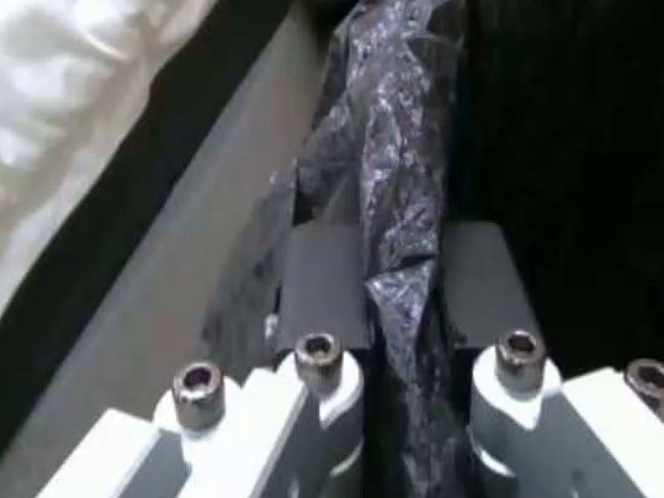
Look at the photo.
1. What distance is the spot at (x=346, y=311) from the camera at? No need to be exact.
108 millimeters
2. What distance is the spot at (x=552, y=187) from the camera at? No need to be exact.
195 millimeters
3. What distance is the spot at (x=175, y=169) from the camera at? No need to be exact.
742 millimeters
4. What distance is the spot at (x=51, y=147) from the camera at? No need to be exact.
513 millimeters
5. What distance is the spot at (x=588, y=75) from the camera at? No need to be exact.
179 millimeters
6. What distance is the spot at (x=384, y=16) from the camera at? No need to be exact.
134 millimeters
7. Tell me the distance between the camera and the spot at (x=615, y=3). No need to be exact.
170 millimeters
